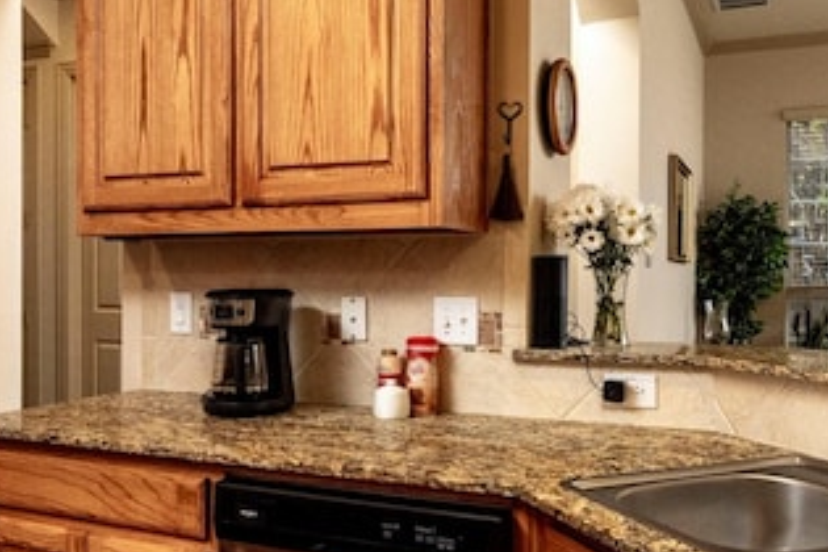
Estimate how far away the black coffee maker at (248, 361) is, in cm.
206.8
